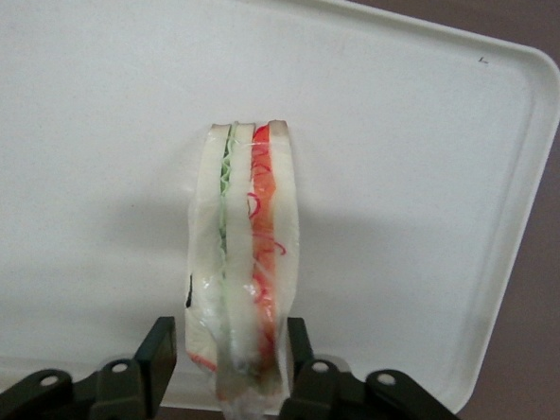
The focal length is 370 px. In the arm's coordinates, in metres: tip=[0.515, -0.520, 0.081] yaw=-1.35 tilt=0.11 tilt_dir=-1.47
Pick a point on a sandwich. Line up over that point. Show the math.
Sandwich: at (243, 279)
Going straight down, the gripper lands at: (232, 334)
Offset right in the picture ≈ 0.005 m
Offset up in the picture ≈ 0.027 m
Picture right, in the arm's axes = (cos(yaw), sin(yaw)) = (cos(-1.35), sin(-1.35)) = (0.219, -0.976)
Picture up, in the arm's axes = (-sin(yaw), cos(yaw)) = (0.976, 0.219)
Move = offset right × picture right + offset up × picture up = 0.005 × (0.219, -0.976) + 0.027 × (0.976, 0.219) = (0.027, 0.001) m
Target = tip + move = (0.515, -0.520) + (0.027, 0.001) = (0.542, -0.519) m
Distance to move = √(0.027² + 0.001²) = 0.027 m
Lined up to begin with (within 0.02 m)? 0.027 ≥ 0.02, so no
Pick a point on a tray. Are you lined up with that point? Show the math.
Tray: at (68, 128)
Going straight down, the gripper lands at: (232, 334)
Offset right in the picture ≈ -0.090 m
Offset up in the picture ≈ 0.094 m
Picture right, in the arm's axes = (cos(yaw), sin(yaw)) = (cos(-1.35), sin(-1.35)) = (0.219, -0.976)
Picture up, in the arm's axes = (-sin(yaw), cos(yaw)) = (0.976, 0.219)
Move = offset right × picture right + offset up × picture up = -0.090 × (0.219, -0.976) + 0.094 × (0.976, 0.219) = (0.072, 0.108) m
Target = tip + move = (0.515, -0.520) + (0.072, 0.108) = (0.587, -0.412) m
Distance to move = √(0.072² + 0.108²) = 0.130 m
Lined up (within 0.02 m)? 0.130 ≥ 0.02, so no
